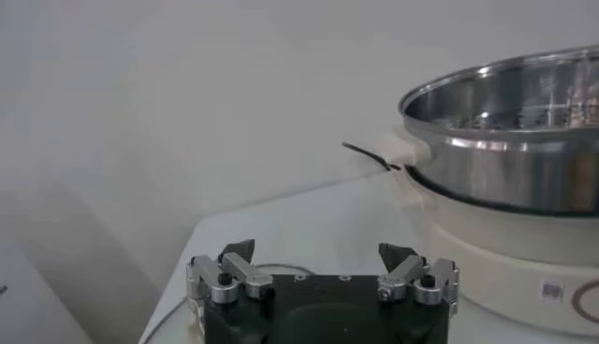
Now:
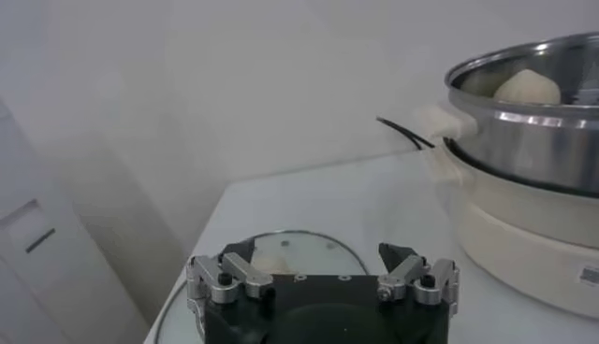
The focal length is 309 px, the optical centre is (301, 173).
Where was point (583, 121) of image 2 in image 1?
[525, 145]
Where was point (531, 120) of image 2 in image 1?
[479, 144]
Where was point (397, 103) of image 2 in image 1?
[361, 127]
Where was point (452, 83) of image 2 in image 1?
[405, 111]
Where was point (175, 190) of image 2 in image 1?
[142, 230]
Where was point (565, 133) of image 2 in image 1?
[511, 156]
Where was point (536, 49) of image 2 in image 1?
[480, 72]
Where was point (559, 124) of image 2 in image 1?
[505, 148]
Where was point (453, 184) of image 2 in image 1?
[416, 209]
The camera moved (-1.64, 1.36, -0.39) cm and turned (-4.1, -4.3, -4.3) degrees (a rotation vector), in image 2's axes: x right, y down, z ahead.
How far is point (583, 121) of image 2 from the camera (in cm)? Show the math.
In image 1: (525, 145)
Lens distortion: small
Without the rotation = (525, 145) rotated by (4.1, 4.3, 4.3) degrees = (567, 139)
Disparity in y = 139 - 121 = 18 px
Pixels from centre = 139 - 173 = -34 px
Depth = (focal length · move down - pixels from centre · move ahead) / disparity = (309 · 1.36 - (-34) · (-0.39)) / 18 = (420.24 - 13.26) / 18 = 406.98 / 18 = 22.6 cm
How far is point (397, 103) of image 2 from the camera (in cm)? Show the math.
In image 1: (361, 127)
Lens distortion: small
Without the rotation = (361, 127) rotated by (4.1, 4.3, 4.3) degrees = (391, 109)
Disparity in x = 391 - 397 = -6 px, too small to triangulate
Depth by eye ≈ 66.4 cm
